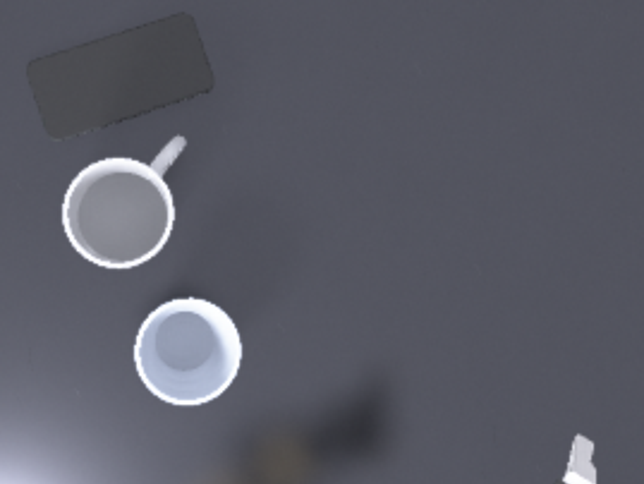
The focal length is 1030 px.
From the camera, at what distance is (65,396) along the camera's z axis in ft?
2.715

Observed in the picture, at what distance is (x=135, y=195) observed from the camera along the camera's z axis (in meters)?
0.832

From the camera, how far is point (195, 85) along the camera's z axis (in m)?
0.836

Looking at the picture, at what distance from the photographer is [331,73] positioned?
863 mm

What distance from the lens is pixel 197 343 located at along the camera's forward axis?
0.841 meters
